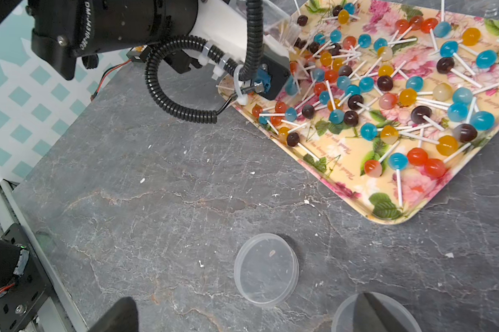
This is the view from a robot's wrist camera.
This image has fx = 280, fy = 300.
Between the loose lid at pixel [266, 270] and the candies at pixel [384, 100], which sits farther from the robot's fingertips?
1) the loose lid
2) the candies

2

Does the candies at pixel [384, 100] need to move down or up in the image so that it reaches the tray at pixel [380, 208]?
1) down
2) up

1

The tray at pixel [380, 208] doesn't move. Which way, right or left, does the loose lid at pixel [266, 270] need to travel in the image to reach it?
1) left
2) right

2

